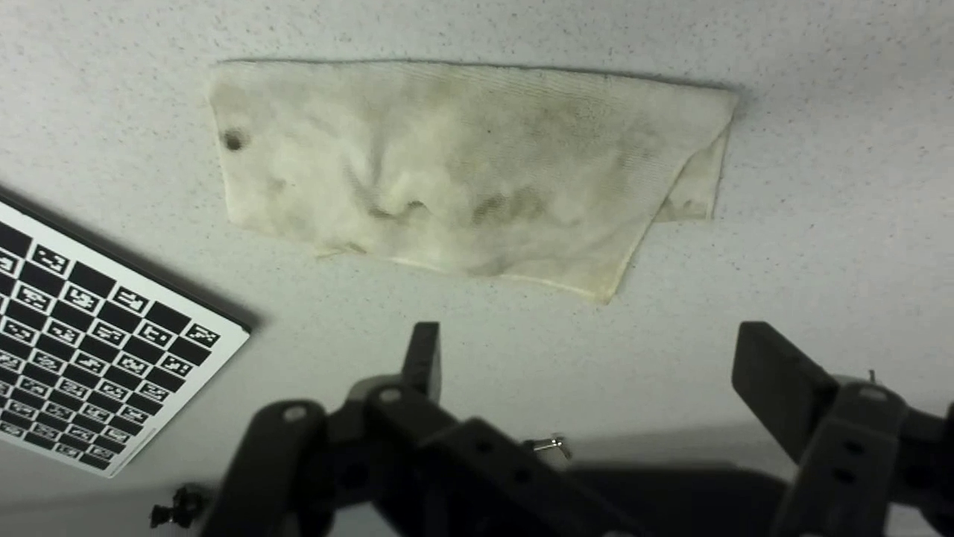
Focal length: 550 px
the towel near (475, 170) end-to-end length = 13.0 inches
